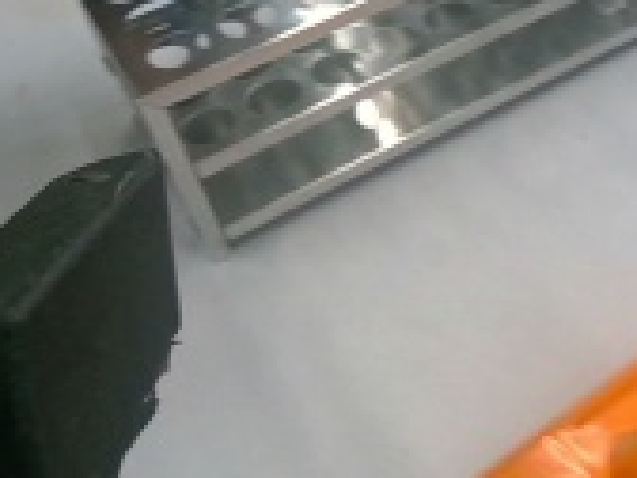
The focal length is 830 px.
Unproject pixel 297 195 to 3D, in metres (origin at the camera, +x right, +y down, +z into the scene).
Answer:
(-0.006, -0.015, 0.290)

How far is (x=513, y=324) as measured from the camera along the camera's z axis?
0.245 m

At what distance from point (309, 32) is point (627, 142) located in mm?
122

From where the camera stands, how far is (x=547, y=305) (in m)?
0.246

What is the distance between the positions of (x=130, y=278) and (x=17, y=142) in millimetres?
307

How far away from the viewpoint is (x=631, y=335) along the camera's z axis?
23.3cm

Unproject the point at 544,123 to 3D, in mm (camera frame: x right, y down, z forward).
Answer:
(85, -43, 300)

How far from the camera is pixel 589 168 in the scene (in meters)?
0.280

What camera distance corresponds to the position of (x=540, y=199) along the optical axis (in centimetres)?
27.6

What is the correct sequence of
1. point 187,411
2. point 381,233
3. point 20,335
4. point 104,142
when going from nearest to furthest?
1. point 20,335
2. point 187,411
3. point 381,233
4. point 104,142

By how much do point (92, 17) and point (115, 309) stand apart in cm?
21.8

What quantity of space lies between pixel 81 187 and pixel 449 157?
0.740ft

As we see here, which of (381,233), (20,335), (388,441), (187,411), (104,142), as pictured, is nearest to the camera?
(20,335)

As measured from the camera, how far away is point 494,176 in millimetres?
288

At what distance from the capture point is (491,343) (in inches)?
9.55

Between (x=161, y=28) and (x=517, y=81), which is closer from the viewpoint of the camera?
(x=161, y=28)

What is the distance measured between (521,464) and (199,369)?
0.125 meters

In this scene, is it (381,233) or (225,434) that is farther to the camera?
(381,233)

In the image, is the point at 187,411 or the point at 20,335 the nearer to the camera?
the point at 20,335

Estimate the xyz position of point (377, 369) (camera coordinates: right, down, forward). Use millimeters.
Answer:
(18, 39, 247)

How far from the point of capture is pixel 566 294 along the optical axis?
9.74 inches

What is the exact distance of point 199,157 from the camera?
265 millimetres

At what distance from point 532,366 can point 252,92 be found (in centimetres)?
12.5
